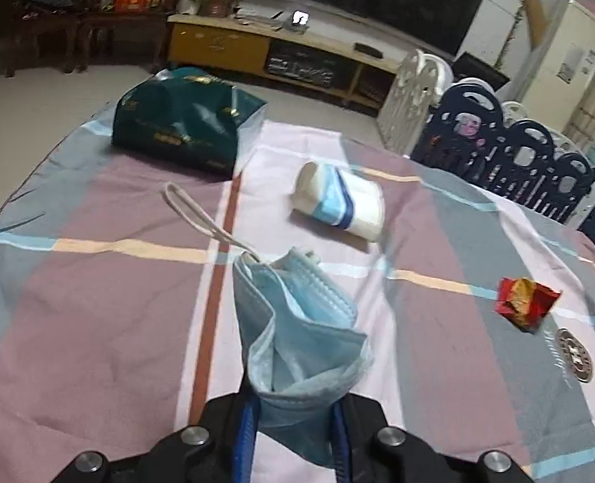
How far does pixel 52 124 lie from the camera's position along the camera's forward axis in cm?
131.2

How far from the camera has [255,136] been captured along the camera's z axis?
38.9cm

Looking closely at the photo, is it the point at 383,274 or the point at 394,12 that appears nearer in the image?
the point at 383,274

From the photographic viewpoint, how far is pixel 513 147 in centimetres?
144.4

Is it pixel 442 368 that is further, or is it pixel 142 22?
pixel 142 22

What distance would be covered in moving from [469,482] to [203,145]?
350 millimetres

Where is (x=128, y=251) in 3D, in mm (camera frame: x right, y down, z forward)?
(-133, 5, 255)

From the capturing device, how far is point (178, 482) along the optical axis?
0.054 meters

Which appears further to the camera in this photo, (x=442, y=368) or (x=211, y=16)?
(x=211, y=16)

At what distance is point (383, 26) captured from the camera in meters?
2.167

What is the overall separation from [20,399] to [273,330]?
172 mm

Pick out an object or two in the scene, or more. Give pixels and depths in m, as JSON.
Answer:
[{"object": "striped tablecloth", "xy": [88, 316], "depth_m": 0.203}, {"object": "crumpled blue face mask", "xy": [300, 327], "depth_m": 0.105}, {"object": "rolled white-and-blue wrapper", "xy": [340, 201], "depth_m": 0.337}, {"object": "dark green pouch", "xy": [180, 121], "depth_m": 0.338}, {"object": "crumpled red-and-gold wrapper", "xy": [528, 298], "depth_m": 0.343}]

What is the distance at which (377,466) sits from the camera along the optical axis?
0.209 ft

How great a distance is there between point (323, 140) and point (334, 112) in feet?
5.829

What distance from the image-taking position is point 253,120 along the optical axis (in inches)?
14.45

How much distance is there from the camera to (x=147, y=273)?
0.246 m

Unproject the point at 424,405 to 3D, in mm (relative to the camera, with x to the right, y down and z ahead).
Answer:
(95, 118, 226)

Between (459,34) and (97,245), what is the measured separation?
285.6 cm
